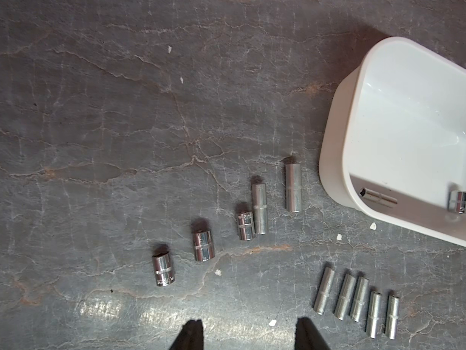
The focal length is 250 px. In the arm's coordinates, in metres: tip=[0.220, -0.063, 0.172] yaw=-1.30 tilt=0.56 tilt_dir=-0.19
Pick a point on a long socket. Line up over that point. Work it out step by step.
Long socket: at (347, 287)
Going straight down, the gripper lands at: (204, 248)
Error right in the picture ≈ 0.162 m
Error up in the picture ≈ -0.050 m
Picture right, in the arm's axes = (cos(yaw), sin(yaw)) = (cos(-1.30), sin(-1.30)) = (0.267, -0.964)
Picture up, in the arm's axes = (-sin(yaw), cos(yaw)) = (0.964, 0.267)
Move = error right × picture right + error up × picture up = 0.162 × (0.267, -0.964) + (-0.050) × (0.964, 0.267) = (-0.005, -0.170) m
Goal = tip + move = (0.220, -0.063) + (-0.005, -0.170) = (0.215, -0.233) m
Length of the move = √((-0.005)² + (-0.170)²) = 0.170 m
Lined up before the move (within 0.02 m)? 0.170 ≥ 0.02, so no
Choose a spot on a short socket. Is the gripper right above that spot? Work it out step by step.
Short socket: at (161, 260)
Going straight down, the gripper lands at: (204, 248)
Error right in the picture ≈ -0.038 m
Error up in the picture ≈ -0.007 m
Picture right, in the arm's axes = (cos(yaw), sin(yaw)) = (cos(-1.30), sin(-1.30)) = (0.267, -0.964)
Picture up, in the arm's axes = (-sin(yaw), cos(yaw)) = (0.964, 0.267)
Move = error right × picture right + error up × picture up = -0.038 × (0.267, -0.964) + (-0.007) × (0.964, 0.267) = (-0.017, 0.035) m
Goal = tip + move = (0.220, -0.063) + (-0.017, 0.035) = (0.203, -0.028) m
Length of the move = √((-0.017)² + 0.035²) = 0.039 m
Lined up (within 0.02 m)? 0.039 ≥ 0.02, so no
